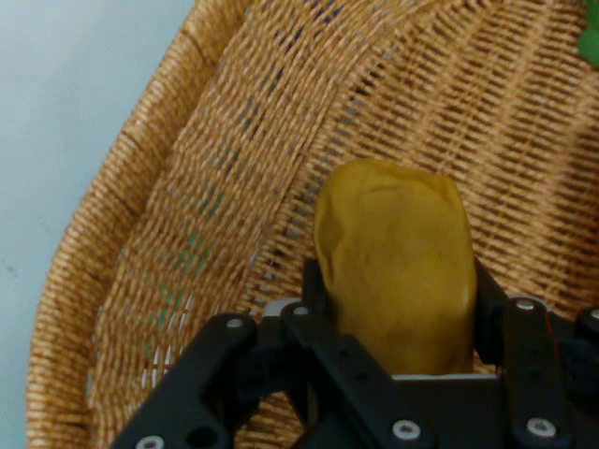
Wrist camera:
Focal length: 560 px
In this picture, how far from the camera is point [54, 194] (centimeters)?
27.2 cm
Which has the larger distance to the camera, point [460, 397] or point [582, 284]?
point [582, 284]
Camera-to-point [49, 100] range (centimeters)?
27.8 cm
